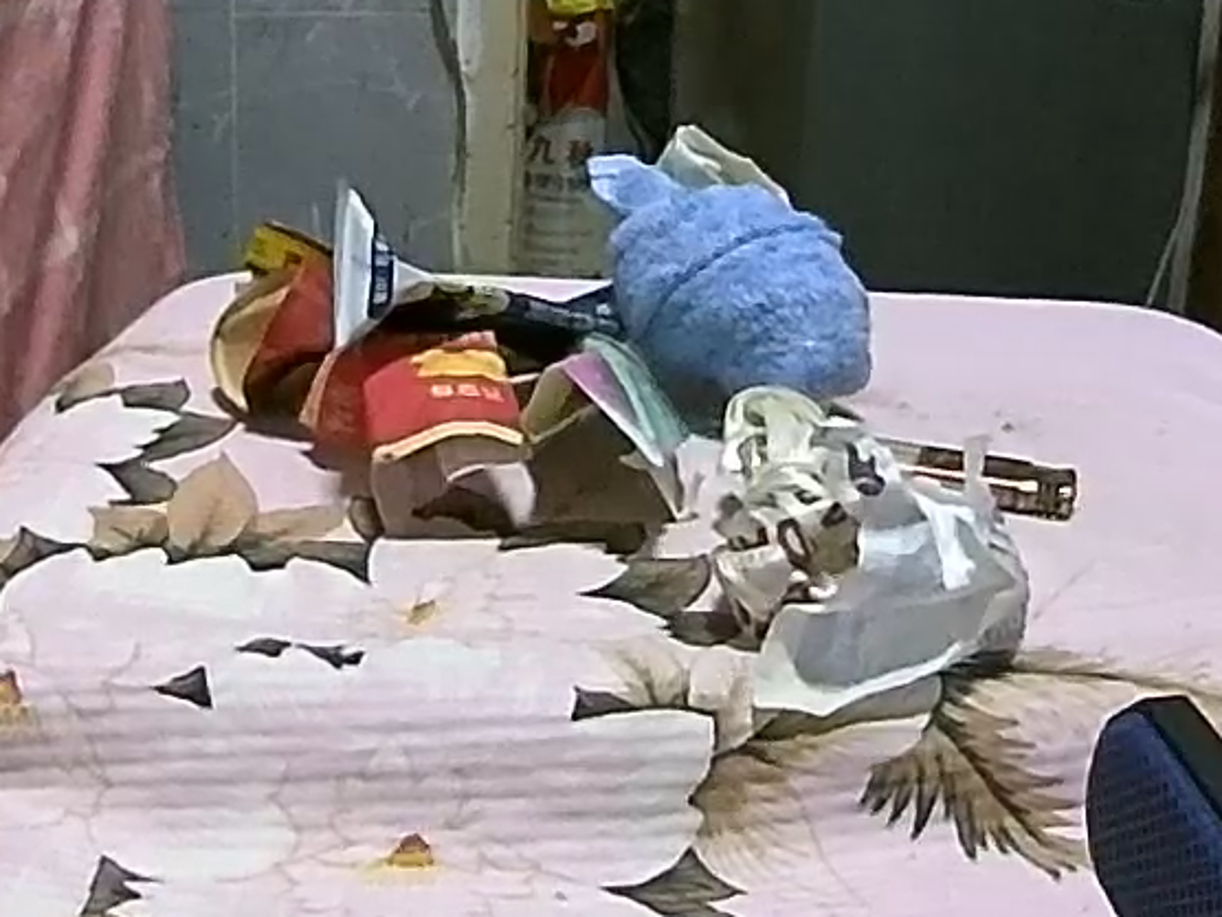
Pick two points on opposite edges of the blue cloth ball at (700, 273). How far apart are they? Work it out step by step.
Actual size ≈ 7.2 cm
Opposite edges: (608, 289), (842, 250)
Size in pixels = √((842 - 608)² + (289 - 250)²) = 237 px
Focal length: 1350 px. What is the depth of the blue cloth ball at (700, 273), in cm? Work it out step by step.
Depth = focal length · actual size / size in pixels = 1350 · 7.2 / 237 = 41.0 cm
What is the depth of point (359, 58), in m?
0.93
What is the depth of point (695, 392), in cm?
39.7
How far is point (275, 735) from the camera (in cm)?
25.1
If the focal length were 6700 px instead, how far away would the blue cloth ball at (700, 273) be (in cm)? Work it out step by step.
Depth = focal length · actual size / size in pixels = 6700 · 7.2 / 237 = 203.5 cm
